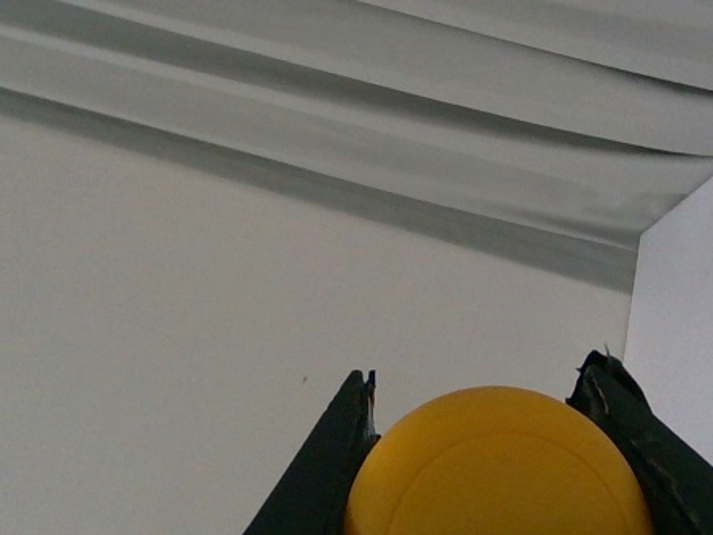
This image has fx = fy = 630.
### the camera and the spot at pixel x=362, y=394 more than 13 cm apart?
no

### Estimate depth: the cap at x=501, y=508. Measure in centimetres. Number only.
7.2

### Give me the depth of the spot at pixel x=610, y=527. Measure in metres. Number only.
0.071

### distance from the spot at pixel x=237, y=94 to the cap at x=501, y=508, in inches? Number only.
28.3

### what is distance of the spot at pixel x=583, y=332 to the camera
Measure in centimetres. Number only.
87.8

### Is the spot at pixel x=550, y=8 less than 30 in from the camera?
yes

